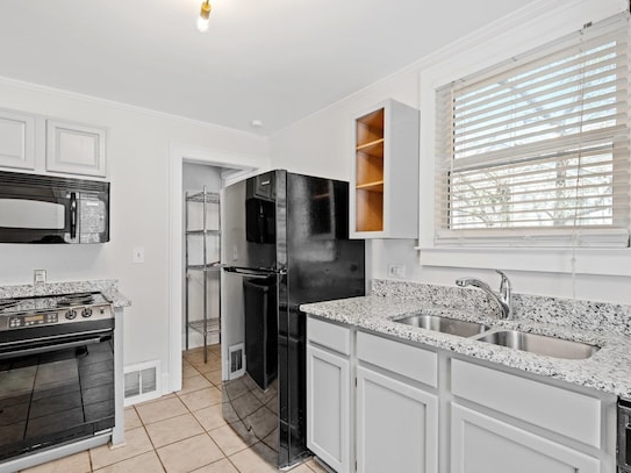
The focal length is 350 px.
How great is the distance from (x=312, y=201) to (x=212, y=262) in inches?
94.7

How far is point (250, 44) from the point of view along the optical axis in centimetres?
198

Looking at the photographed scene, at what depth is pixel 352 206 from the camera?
2.22 meters

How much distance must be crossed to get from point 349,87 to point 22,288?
271 cm

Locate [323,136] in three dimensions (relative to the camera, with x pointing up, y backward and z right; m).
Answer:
(0.84, -2.95, 0.06)

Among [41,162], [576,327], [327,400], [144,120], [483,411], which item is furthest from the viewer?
[144,120]

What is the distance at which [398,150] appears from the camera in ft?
6.78

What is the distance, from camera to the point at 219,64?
2188 millimetres

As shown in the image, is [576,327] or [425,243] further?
[425,243]

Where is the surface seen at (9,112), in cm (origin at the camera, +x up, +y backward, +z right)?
(78, -213, -193)

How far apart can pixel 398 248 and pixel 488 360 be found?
3.75ft

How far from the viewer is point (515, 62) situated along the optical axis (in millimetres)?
1829

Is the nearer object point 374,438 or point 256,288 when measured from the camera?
point 374,438

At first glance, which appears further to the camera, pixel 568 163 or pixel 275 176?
pixel 275 176

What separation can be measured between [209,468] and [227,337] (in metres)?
0.78

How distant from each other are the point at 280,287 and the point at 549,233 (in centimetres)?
138

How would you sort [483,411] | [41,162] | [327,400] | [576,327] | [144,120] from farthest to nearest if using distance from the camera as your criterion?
[144,120]
[41,162]
[327,400]
[576,327]
[483,411]

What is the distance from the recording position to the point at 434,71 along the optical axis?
2.12m

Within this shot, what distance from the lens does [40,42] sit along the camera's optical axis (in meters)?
1.91

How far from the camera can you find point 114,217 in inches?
108

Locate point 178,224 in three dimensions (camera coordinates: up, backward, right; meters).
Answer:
(0.10, -3.05, -1.22)

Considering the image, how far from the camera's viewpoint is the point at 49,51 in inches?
79.2

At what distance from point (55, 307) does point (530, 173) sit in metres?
2.76
